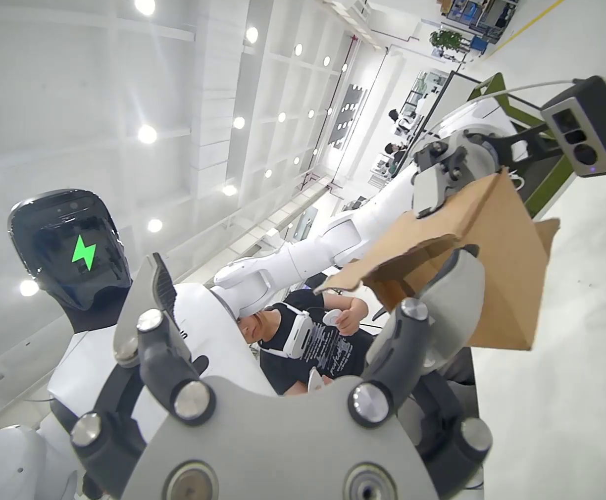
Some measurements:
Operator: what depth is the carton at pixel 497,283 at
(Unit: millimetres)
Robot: Depth: 127 millimetres.
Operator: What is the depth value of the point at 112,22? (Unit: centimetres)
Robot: I'd estimate 240.1 centimetres.
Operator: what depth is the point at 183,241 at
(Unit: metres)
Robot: Depth: 4.767 metres.
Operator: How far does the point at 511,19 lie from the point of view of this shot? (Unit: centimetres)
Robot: Its depth is about 330.1 centimetres.
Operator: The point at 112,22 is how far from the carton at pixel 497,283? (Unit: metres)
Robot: Just about 4.394 metres.
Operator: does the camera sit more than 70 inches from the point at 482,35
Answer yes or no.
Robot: Yes
